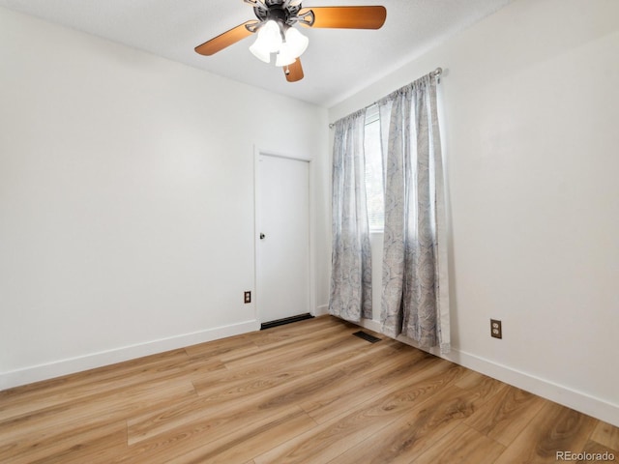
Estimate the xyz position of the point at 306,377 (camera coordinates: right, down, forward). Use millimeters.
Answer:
(-25, 1056, 1919)

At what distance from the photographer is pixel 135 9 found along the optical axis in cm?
184

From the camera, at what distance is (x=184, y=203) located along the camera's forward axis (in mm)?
2469

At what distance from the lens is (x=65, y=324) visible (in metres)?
1.98

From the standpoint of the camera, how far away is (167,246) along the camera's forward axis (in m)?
2.39

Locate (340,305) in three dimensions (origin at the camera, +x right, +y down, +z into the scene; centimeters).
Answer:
(36, 85, 305)

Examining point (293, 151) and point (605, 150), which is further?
point (293, 151)

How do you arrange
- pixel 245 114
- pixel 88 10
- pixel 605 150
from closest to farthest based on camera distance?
pixel 605 150 → pixel 88 10 → pixel 245 114

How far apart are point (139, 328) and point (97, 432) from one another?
930 mm

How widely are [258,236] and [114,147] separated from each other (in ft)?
4.79

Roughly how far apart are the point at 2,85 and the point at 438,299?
3509mm

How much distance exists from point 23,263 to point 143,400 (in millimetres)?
1289

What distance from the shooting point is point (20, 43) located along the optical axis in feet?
6.15

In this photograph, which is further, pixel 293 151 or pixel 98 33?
pixel 293 151

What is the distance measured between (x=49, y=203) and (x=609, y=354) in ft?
12.1

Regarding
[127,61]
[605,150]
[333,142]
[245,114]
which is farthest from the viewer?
[333,142]

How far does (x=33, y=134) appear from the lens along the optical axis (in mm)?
1901

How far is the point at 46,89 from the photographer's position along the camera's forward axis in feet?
6.39

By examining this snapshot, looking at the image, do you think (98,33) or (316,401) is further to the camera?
(98,33)

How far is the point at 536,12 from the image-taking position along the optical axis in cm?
170

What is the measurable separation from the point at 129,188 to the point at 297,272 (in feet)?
6.26

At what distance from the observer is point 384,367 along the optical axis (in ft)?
6.73

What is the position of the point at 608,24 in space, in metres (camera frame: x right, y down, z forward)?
(1.64, -1.13, 1.45)
